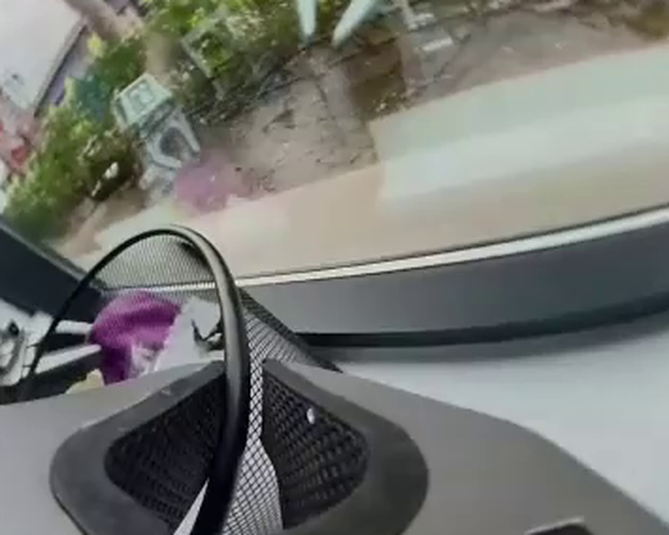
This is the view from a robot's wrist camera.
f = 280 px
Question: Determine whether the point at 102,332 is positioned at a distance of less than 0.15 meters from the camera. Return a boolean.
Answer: false

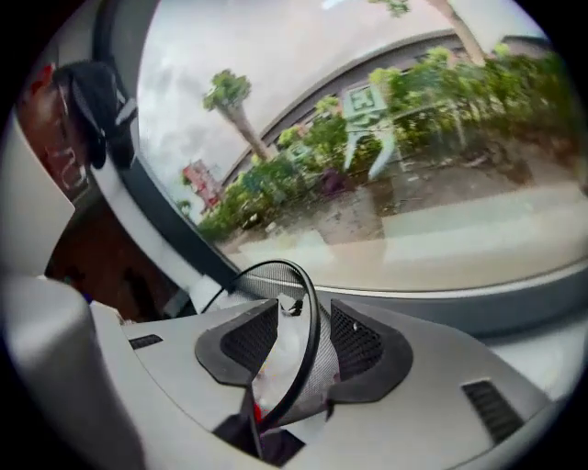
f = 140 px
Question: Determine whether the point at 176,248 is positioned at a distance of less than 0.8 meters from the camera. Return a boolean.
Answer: true

